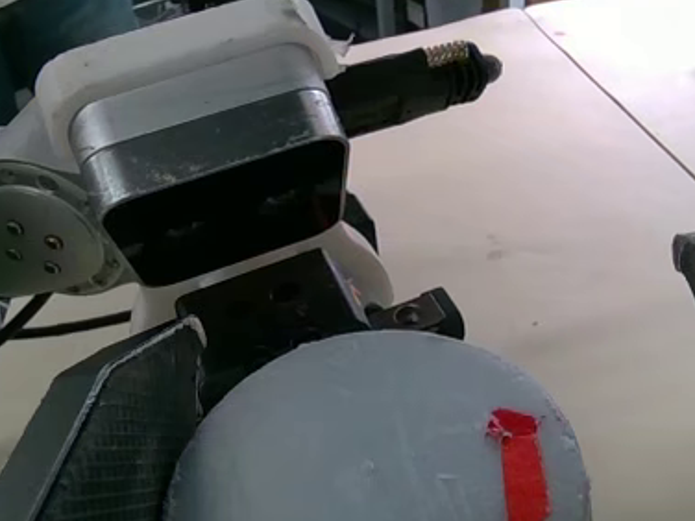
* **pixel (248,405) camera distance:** 0.093 metres
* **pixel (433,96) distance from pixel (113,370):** 0.113 metres
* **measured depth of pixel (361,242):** 0.166 metres
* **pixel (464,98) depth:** 0.178 metres
